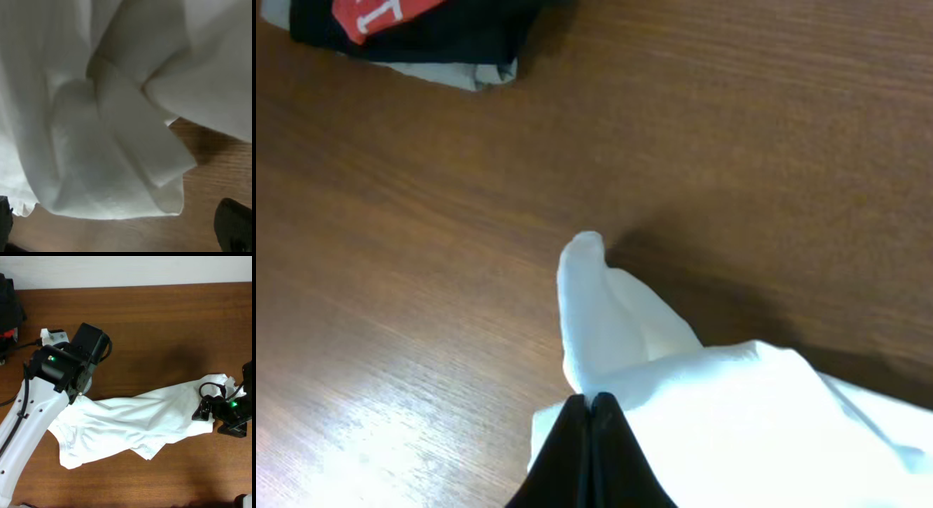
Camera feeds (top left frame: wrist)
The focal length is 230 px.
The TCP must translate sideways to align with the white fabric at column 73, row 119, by 16 mm to the left.
